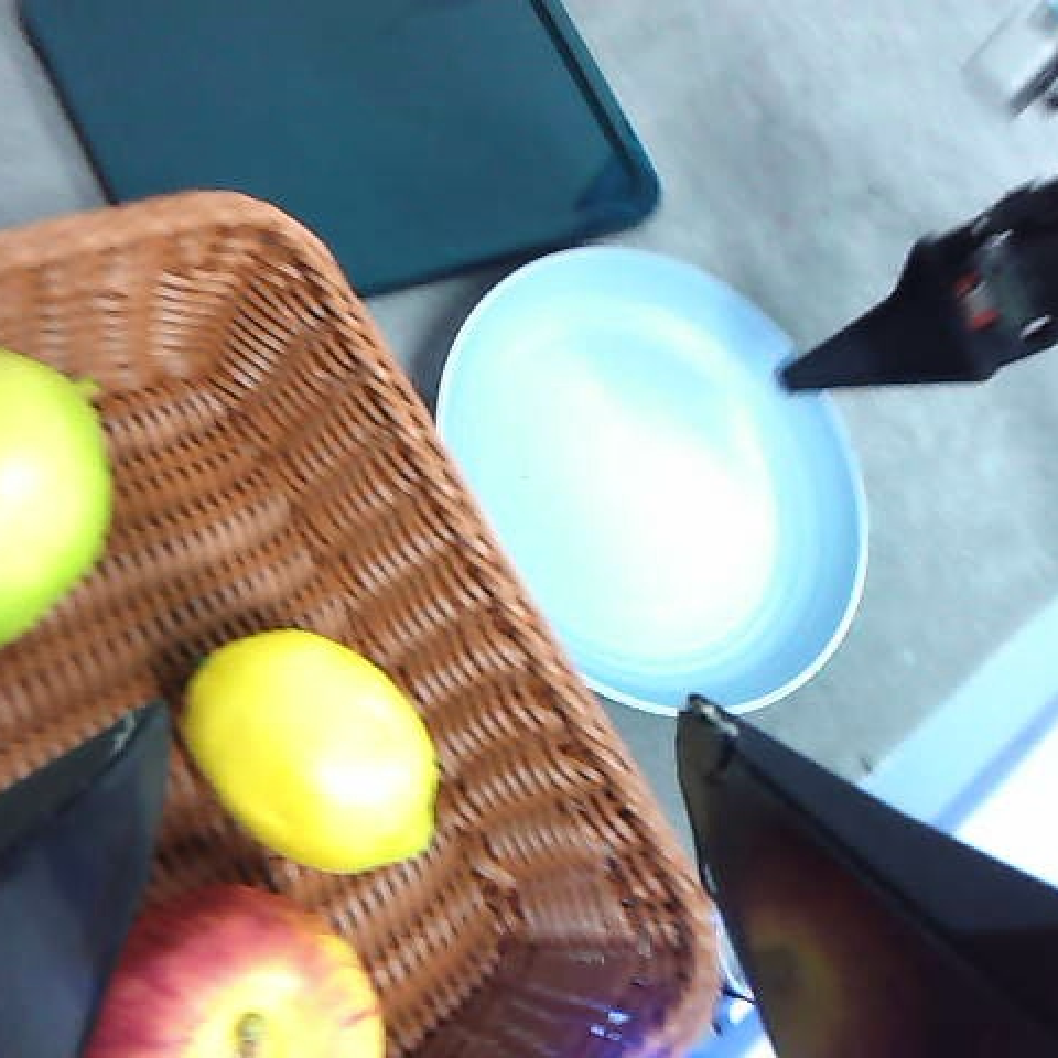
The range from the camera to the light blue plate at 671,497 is 44.4 centimeters.
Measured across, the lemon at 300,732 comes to 5.6 centimeters.
